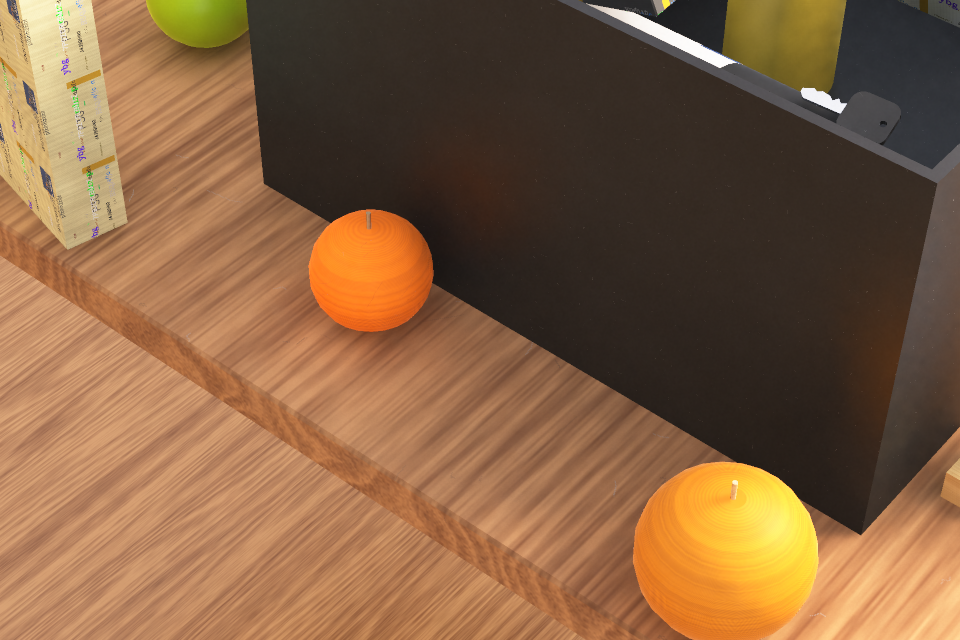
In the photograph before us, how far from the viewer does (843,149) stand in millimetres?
806

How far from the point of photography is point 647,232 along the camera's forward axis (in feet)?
3.011

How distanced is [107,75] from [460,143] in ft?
1.024

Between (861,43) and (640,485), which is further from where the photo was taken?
(861,43)

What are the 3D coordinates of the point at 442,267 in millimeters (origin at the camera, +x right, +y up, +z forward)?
(-20, 28, 1046)

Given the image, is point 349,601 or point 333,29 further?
point 349,601

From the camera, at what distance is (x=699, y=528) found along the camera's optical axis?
84.5 centimetres

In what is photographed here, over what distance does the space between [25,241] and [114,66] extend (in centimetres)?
16.1

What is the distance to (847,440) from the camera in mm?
904

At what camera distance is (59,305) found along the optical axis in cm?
201.8

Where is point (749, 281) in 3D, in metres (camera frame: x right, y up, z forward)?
(0.122, 0.017, 0.889)

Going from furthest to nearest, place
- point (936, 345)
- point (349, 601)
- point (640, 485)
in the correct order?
point (349, 601), point (640, 485), point (936, 345)

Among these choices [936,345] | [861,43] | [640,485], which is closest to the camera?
[936,345]

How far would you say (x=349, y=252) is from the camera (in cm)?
99.5

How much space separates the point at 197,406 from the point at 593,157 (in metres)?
1.068

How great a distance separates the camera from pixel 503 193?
3.199 feet

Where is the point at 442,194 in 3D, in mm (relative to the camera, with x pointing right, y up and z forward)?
(-19, 65, 1010)

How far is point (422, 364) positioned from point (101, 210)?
20.6 cm

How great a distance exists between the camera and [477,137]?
96.4 centimetres

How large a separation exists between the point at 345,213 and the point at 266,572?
2.482 feet

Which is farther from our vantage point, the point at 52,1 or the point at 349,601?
the point at 349,601

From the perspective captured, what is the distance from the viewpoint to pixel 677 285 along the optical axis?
36.39 inches

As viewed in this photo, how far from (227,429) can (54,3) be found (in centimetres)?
95.6
